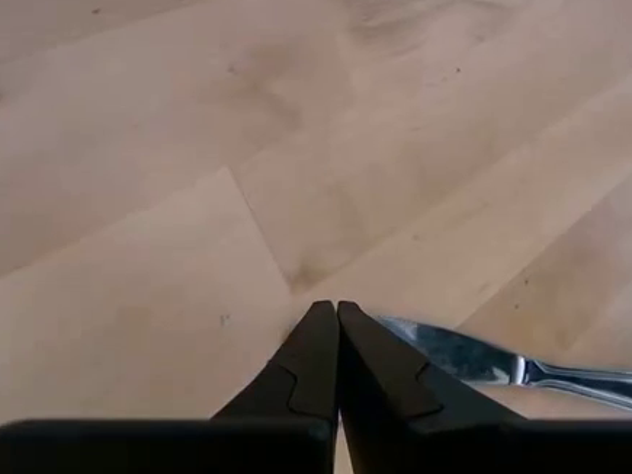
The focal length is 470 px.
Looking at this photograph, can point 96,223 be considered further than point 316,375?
Yes

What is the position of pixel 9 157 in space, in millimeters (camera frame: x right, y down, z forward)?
(-74, -19, 109)

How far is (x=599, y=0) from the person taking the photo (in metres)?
0.24

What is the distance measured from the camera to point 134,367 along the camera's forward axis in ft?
0.40

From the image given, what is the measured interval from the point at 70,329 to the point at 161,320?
0.02m

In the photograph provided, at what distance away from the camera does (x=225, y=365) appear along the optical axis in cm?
13.4

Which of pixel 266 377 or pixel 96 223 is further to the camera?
pixel 96 223

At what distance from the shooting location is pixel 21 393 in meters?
0.11

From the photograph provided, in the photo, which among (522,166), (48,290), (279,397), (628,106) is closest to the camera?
(279,397)

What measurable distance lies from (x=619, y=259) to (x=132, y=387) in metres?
0.23

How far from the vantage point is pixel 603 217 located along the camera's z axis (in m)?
0.24

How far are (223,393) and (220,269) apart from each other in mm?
35

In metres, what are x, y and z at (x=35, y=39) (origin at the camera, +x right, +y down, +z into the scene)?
(-0.070, -0.049, 0.113)

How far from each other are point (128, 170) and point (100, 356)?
0.05m

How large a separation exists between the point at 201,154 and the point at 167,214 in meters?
0.02

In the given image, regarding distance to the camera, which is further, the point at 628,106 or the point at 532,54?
the point at 628,106

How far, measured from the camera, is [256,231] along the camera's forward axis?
141 mm

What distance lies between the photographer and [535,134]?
21.2 cm

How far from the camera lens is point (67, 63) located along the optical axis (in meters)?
0.12

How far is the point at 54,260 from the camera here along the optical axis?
11.3 cm

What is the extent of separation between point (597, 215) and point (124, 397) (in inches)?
8.81

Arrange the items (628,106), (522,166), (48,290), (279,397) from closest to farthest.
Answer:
(279,397) → (48,290) → (522,166) → (628,106)

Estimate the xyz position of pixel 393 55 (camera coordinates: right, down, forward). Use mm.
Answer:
(28, -65, 172)
